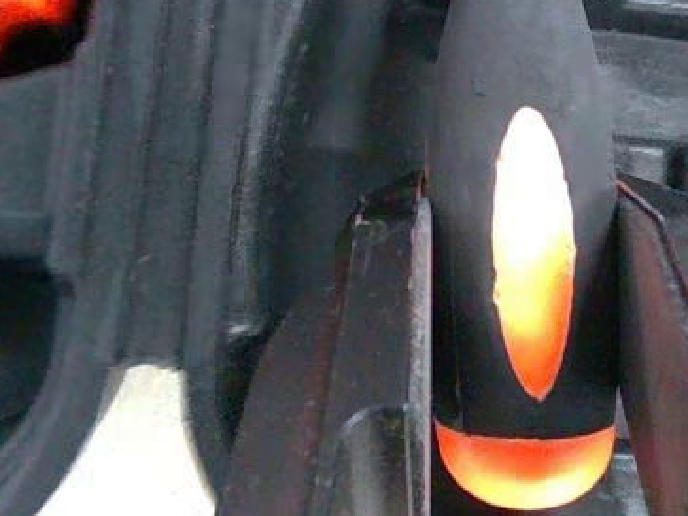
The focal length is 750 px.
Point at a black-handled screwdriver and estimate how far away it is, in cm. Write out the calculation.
Position in the image: (520, 163)
Endpoints: (433, 105), (607, 105)
Size in pixels = 607 - 433 = 174 px
Physical size ≈ 1.9 cm
Distance from the camera = focal length * physical size / size in pixels = 750 * 1.9 / 174 = 8.2 cm
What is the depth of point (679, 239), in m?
0.07
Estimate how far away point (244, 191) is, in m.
0.09
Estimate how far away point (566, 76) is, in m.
0.08
